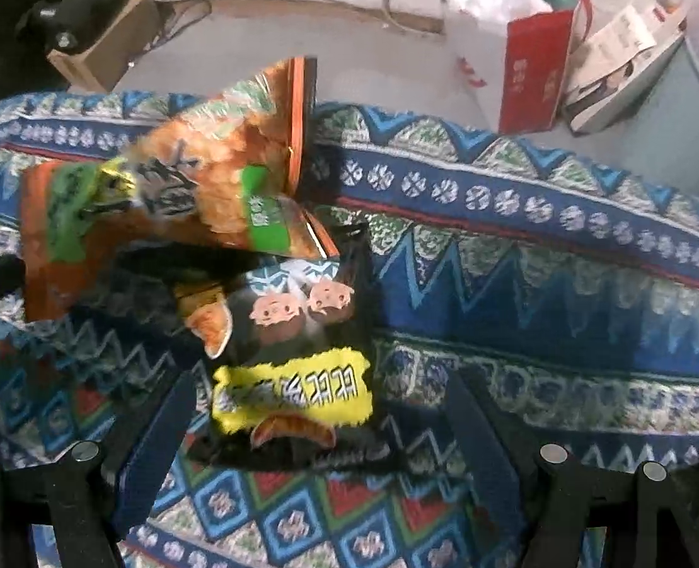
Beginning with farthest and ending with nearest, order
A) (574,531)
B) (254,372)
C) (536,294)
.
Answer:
(536,294)
(254,372)
(574,531)

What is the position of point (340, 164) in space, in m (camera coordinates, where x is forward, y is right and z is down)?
(0.164, -0.004, -0.052)

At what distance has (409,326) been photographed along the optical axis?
16.5 centimetres

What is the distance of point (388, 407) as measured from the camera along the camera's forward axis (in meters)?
0.164

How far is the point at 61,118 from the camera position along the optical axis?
18.0cm

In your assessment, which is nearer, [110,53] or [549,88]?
[549,88]

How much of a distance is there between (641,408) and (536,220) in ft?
0.369

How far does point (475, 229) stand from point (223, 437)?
132mm

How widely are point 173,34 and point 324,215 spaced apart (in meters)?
0.838

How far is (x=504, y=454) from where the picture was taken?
75 millimetres

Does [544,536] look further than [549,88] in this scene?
No

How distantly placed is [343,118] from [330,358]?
10.5 cm

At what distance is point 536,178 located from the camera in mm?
152

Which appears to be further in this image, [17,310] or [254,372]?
[17,310]

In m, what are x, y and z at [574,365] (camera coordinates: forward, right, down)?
(0.154, 0.103, 0.037)

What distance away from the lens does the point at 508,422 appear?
84 mm

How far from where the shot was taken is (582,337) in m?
0.152

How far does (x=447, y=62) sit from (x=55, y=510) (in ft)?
2.497

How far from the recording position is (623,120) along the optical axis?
0.507 meters

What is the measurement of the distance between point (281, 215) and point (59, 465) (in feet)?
0.331

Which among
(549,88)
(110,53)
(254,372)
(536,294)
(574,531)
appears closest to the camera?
(574,531)

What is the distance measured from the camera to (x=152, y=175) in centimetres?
11.5

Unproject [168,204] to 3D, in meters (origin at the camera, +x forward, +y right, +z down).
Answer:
(0.117, -0.059, -0.026)
